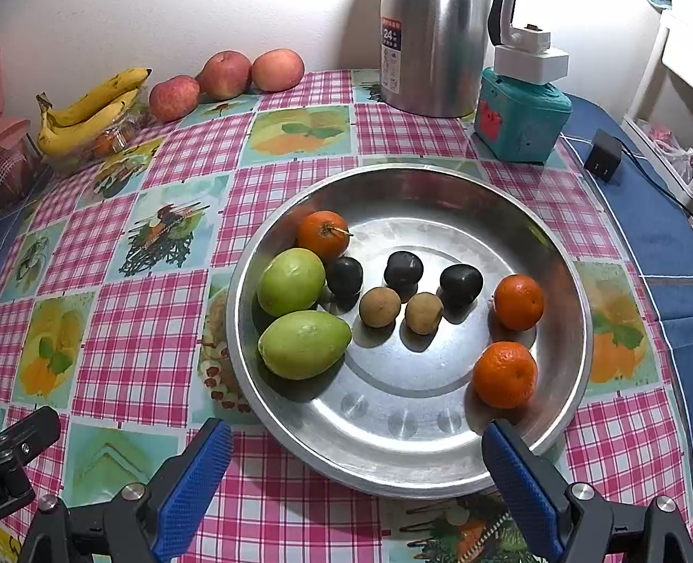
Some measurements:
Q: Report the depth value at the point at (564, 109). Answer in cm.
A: 24.2cm
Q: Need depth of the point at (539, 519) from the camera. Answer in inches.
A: 2.2in
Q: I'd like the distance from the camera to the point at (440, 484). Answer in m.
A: 0.134m
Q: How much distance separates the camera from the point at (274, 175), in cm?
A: 30.7cm
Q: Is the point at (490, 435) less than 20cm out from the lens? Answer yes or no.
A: yes
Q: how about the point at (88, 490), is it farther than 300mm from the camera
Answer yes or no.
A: no
